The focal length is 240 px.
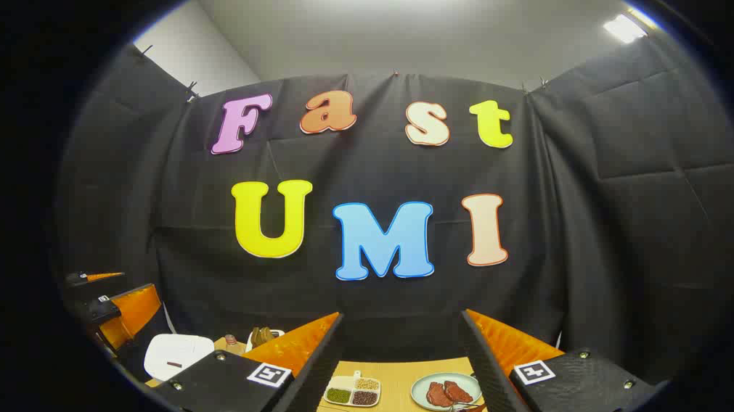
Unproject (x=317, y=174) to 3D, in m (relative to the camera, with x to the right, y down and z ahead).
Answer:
(-0.186, -0.133, 0.859)

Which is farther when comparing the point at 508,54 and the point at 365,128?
the point at 508,54

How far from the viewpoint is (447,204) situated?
82.9cm

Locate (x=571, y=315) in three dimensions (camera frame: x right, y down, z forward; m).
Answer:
(0.762, 0.477, 0.542)

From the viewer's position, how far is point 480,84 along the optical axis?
970 millimetres

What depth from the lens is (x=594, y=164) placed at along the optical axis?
576mm

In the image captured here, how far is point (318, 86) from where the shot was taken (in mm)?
951

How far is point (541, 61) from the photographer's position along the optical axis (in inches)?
53.06

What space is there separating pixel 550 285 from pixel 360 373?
81.8cm

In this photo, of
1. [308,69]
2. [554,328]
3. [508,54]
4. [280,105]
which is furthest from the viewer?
[308,69]

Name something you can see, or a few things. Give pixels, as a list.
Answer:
- rice cooker [178,354]

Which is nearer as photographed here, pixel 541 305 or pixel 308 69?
pixel 541 305

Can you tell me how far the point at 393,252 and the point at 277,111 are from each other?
0.84m

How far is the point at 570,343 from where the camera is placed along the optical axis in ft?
1.59

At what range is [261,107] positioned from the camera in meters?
0.94

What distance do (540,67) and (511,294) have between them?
240.1cm

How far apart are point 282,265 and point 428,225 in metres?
0.56

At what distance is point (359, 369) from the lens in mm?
613
